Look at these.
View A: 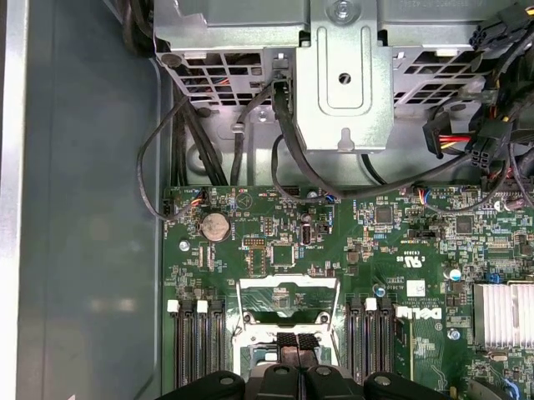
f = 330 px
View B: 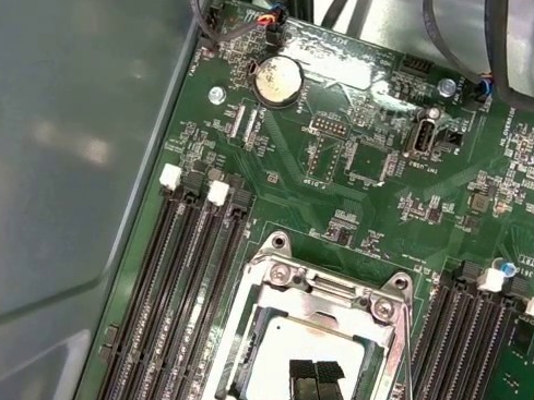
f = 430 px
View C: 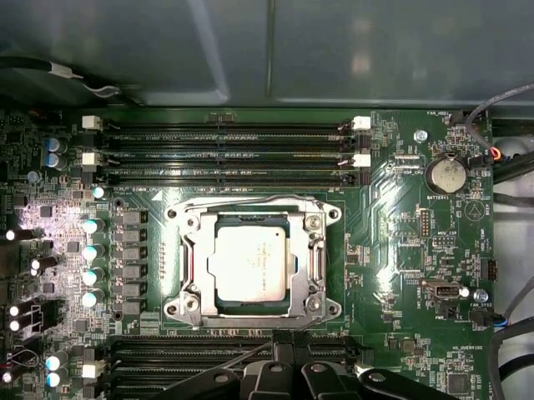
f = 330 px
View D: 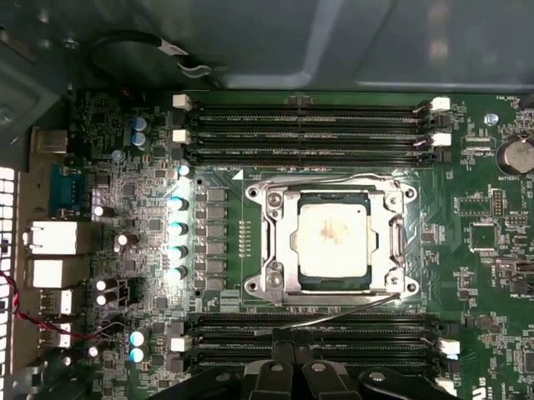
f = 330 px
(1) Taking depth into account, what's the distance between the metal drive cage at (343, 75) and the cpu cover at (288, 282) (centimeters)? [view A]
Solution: 14.4 centimeters.
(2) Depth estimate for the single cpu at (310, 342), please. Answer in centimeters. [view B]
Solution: 17.9 centimeters.
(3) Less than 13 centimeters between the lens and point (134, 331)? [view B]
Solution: Nope.
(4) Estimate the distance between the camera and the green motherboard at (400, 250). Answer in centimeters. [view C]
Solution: 19.4 centimeters.
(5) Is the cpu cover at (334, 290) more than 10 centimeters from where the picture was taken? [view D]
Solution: Yep.
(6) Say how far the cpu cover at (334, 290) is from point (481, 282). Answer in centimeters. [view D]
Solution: 9.0 centimeters.
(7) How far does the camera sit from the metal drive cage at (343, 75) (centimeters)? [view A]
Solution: 16.5 centimeters.
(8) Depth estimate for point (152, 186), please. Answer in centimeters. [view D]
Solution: 19.8 centimeters.
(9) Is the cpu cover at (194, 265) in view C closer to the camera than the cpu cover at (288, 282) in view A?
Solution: Yep.
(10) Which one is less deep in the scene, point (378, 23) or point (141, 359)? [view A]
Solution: Point (378, 23).
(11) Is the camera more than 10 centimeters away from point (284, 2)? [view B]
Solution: Yep.
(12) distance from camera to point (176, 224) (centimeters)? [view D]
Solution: 18.9 centimeters.
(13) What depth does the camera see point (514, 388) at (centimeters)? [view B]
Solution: 16.2 centimeters.
